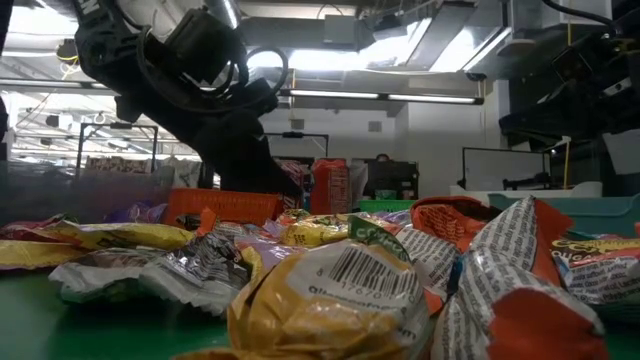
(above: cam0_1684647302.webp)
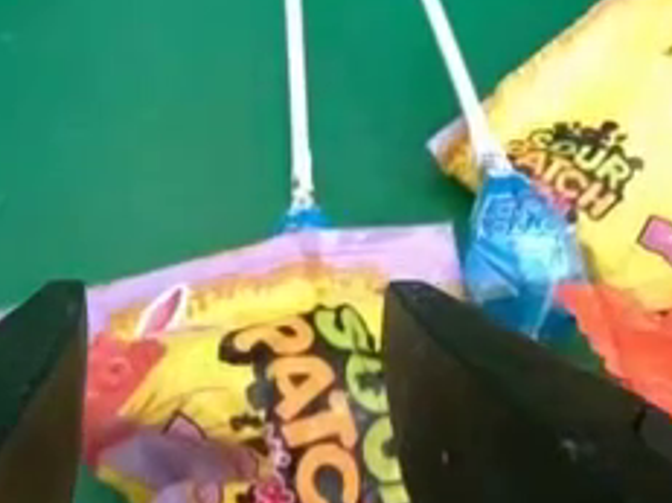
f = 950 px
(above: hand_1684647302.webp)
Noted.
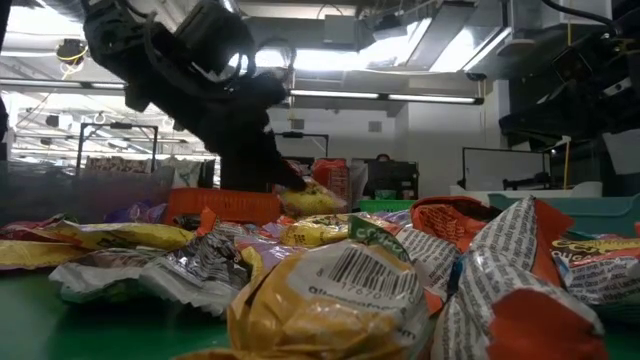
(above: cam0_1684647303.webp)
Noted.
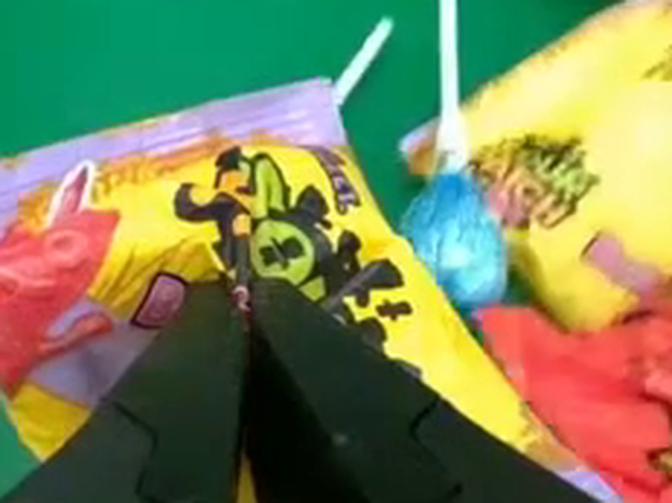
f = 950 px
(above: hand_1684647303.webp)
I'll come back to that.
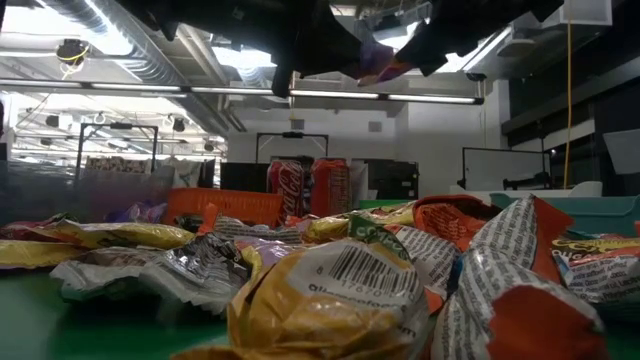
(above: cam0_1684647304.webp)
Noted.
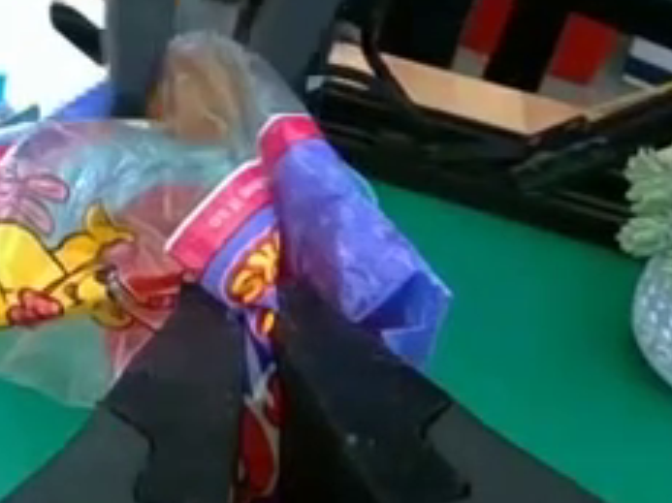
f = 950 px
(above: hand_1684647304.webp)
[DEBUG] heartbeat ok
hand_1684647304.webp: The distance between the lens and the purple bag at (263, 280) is 10 cm.
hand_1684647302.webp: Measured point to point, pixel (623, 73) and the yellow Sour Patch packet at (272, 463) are 11 cm apart.
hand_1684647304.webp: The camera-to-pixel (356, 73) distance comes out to 58 cm.
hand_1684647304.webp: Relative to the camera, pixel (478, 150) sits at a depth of 54 cm.
